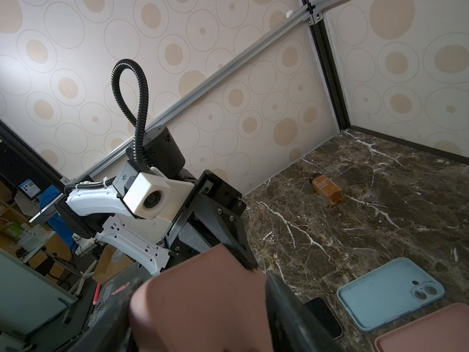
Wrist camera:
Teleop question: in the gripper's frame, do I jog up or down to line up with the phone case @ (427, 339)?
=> You'd move down.
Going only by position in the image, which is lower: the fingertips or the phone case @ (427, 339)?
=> The phone case @ (427, 339) is lower in the image.
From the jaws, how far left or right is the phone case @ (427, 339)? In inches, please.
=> Approximately 13.7in right.
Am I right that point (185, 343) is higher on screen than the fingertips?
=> No.
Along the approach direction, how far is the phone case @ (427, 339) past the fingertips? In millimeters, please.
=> Still 99mm.
